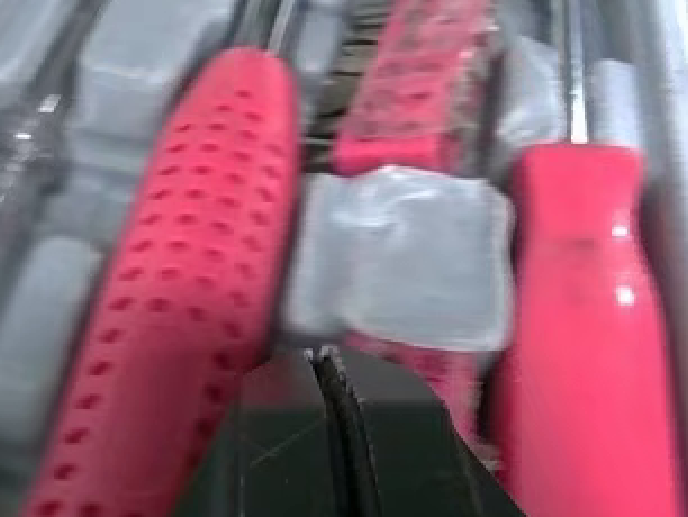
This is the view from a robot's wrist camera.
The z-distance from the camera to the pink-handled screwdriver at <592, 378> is 11.5 cm.
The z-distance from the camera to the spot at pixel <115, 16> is 14.1 cm.
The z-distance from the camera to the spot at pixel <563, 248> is 13.0 cm.
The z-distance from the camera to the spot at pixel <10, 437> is 10.1 cm.
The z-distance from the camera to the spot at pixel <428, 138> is 13.8 cm.
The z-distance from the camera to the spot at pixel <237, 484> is 6.8 cm.
